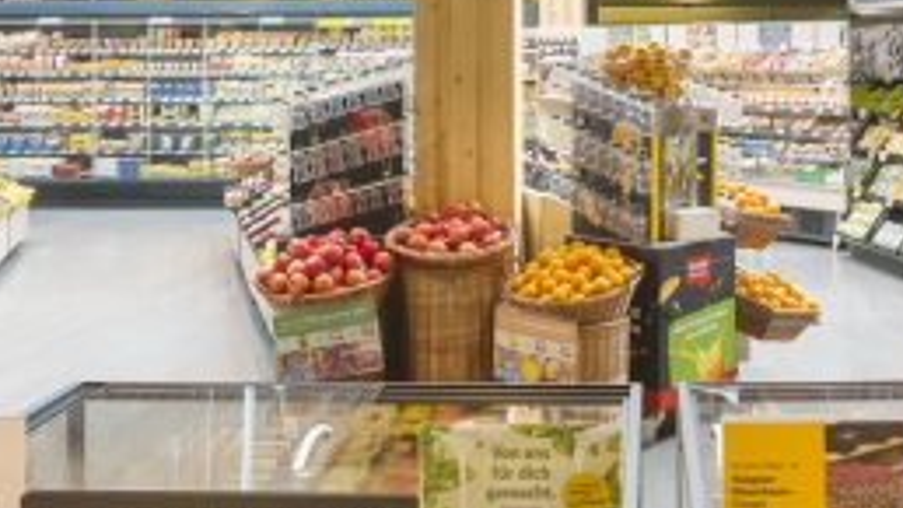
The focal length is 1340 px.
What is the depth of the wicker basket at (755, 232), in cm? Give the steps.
Edges: (723, 227), (786, 225)
Actual size ≈ 35.3 cm
Apparent size = √((786 - 723)² + (227 - 225)²) = 63 px
Depth = focal length × actual size / apparent size = 1340 × 35.3 / 63 = 750.8 cm
